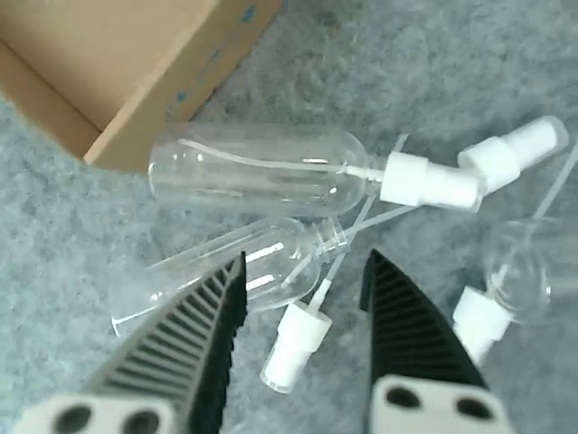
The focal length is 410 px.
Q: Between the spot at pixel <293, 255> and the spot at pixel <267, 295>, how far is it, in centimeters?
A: About 2.5 cm apart.
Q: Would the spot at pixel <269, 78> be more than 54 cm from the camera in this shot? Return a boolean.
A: false
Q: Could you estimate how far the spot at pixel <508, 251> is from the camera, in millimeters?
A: About 195 mm.
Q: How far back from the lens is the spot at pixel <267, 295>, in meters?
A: Close to 0.215 m.
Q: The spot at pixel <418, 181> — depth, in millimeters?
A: About 190 mm from the camera.
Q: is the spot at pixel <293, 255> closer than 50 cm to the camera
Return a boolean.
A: true
